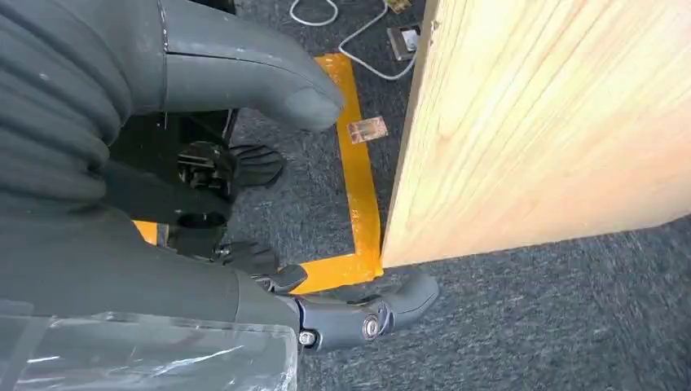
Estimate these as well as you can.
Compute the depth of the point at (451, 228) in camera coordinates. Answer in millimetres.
Approximately 544mm
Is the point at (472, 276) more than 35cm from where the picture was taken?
Yep
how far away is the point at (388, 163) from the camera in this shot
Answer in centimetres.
Approximately 85cm
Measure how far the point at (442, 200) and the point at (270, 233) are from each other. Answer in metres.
Approximately 0.48m
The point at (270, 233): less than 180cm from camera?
Yep
